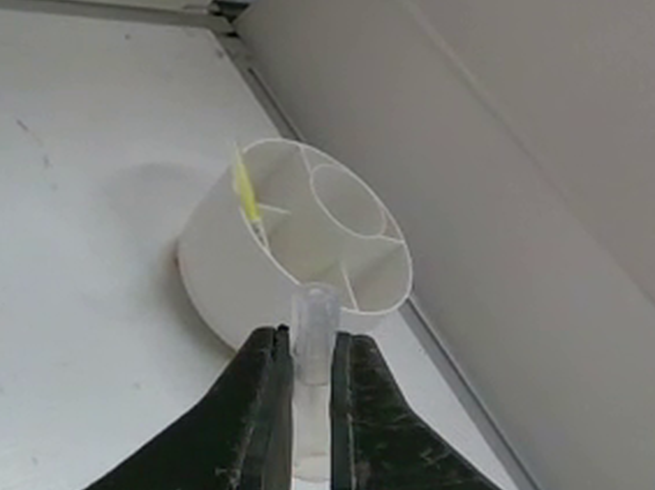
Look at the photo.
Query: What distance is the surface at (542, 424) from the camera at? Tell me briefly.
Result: 79.2 cm from the camera.
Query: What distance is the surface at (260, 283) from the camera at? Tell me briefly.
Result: 56.4 cm from the camera.
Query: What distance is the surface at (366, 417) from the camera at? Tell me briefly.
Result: 10.2 cm from the camera.
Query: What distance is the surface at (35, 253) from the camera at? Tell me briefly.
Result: 57.0 cm from the camera.
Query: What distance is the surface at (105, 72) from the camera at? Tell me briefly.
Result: 72.9 cm from the camera.
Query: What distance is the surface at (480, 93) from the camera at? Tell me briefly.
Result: 80.9 cm from the camera.
